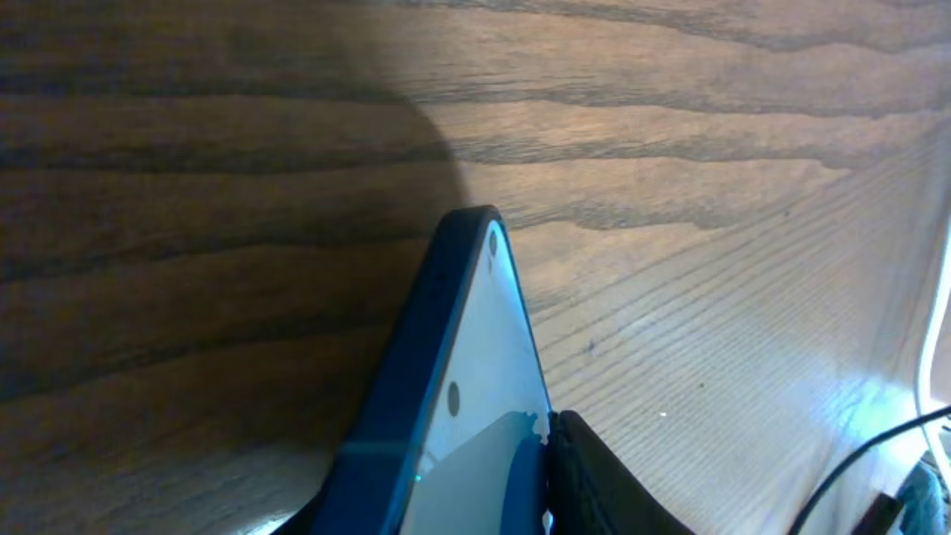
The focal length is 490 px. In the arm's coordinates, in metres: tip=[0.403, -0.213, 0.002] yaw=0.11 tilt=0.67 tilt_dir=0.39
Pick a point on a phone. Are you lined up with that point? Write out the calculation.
Phone: at (437, 473)
Going straight down, the gripper lands at: (474, 438)
Error right in the picture ≈ -0.026 m
Error up in the picture ≈ 0.022 m (measured parallel to the ground, though from here the point appears below the landing spot)
Picture right, in the arm's axes = (cos(yaw), sin(yaw)) = (cos(0.11), sin(0.11)) = (0.994, 0.110)
Picture up, in the arm's axes = (-sin(yaw), cos(yaw)) = (-0.110, 0.994)
Move = error right × picture right + error up × picture up = -0.026 × (0.994, 0.110) + 0.022 × (-0.110, 0.994) = (-0.028, 0.019) m
Target = tip + move = (0.403, -0.213) + (-0.028, 0.019) = (0.375, -0.194) m
Length of the move = √((-0.028)² + 0.019²) = 0.034 m
Lined up (within 0.02 m)? 0.034 ≥ 0.02, so no
